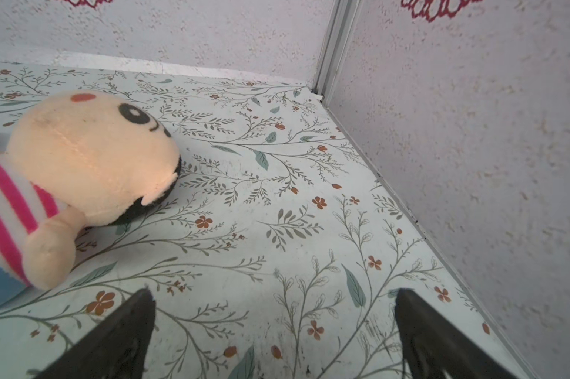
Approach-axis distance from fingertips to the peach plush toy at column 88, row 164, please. Roughly 3.3 inches.
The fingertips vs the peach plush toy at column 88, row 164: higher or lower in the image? Lower.
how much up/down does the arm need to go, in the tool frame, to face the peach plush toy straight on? 0.5 inches up.
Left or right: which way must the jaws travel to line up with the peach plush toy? Left.
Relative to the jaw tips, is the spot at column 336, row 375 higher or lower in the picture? Lower.
